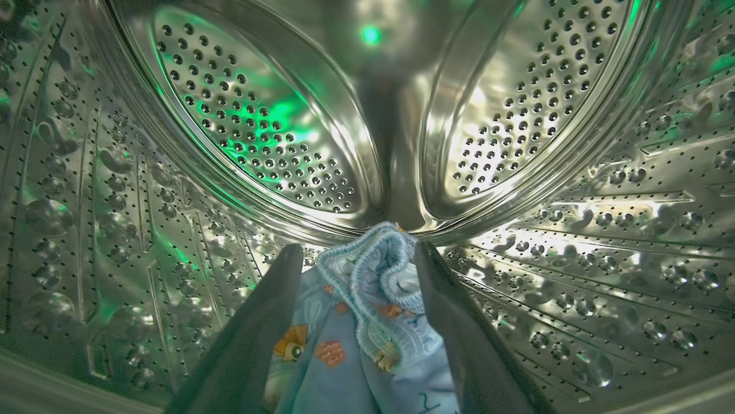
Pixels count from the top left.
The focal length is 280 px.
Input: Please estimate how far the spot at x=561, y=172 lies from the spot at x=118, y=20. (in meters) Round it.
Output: about 0.40 m
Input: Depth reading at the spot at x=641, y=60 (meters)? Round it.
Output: about 0.22 m
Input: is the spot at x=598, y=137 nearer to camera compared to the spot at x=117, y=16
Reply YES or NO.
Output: NO
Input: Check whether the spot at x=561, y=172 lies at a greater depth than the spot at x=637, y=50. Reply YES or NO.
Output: YES
